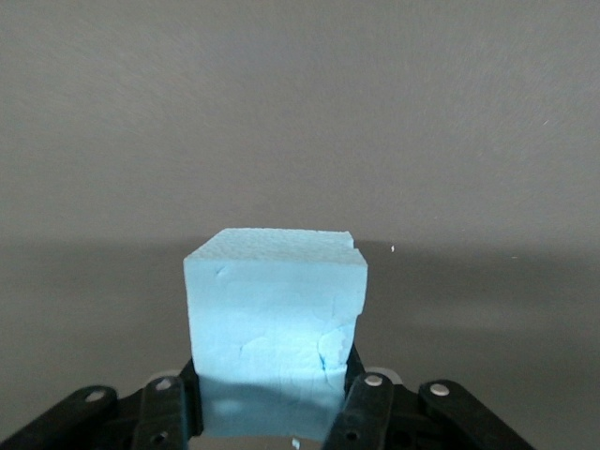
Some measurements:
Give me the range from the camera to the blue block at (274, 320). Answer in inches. Roughly 4.7in.
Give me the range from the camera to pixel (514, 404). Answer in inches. Roughly 9.5in.
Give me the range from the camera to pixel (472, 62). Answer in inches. Roughly 8.1in.
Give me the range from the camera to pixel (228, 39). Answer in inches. Roughly 8.2in.
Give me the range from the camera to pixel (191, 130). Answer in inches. Roughly 8.5in.
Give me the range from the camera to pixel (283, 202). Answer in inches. Roughly 8.8in.
